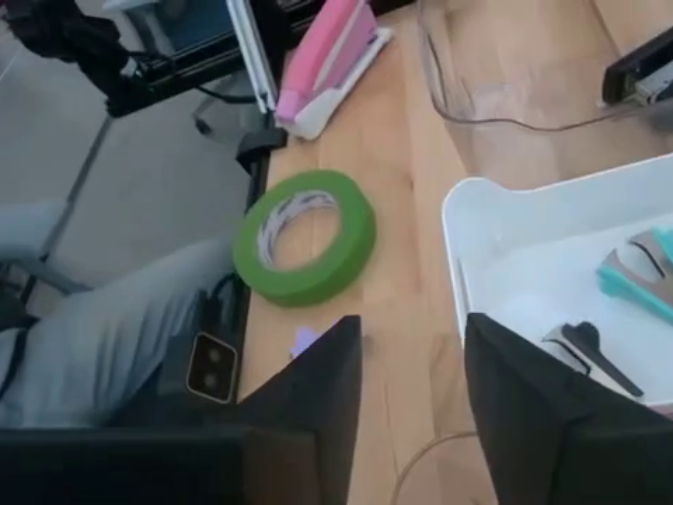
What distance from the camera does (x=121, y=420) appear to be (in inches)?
28.92

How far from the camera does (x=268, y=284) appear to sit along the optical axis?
1.155ft

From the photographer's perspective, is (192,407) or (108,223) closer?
(192,407)

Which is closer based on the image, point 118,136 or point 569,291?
point 569,291

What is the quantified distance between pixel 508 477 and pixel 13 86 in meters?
4.705

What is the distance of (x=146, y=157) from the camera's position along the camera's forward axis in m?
2.353

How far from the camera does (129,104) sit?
65.9 centimetres

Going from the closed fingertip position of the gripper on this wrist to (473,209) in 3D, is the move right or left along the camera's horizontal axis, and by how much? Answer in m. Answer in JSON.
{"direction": "right", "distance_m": 0.061}

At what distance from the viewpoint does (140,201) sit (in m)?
2.174

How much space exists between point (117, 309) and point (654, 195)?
2.416ft

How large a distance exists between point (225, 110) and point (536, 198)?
2213mm

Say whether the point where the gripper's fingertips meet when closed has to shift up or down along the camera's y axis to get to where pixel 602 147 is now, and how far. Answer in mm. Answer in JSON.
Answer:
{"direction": "up", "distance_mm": 79}

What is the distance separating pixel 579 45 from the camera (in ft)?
1.230

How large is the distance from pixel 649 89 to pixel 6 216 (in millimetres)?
888

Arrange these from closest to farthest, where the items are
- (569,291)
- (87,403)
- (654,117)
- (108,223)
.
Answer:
(654,117)
(569,291)
(87,403)
(108,223)

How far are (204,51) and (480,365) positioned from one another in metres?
0.648

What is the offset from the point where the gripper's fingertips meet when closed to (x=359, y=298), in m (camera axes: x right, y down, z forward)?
(-0.002, 0.015, 0.230)

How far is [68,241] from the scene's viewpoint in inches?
89.09

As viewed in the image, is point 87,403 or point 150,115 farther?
point 150,115

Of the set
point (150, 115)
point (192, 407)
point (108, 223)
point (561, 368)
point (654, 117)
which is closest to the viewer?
point (561, 368)

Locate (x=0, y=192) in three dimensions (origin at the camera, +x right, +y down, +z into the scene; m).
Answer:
(-1.998, -0.355, 2.851)

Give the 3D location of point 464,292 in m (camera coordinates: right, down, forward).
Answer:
(0.070, 0.022, 0.241)

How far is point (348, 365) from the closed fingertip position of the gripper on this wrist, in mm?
34

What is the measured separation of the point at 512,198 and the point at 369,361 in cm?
14.2

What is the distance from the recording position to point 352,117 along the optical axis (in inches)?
17.80

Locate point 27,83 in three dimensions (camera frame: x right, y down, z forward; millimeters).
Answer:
(-2367, -1300, 3660)

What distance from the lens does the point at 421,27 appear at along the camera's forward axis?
1.543 feet
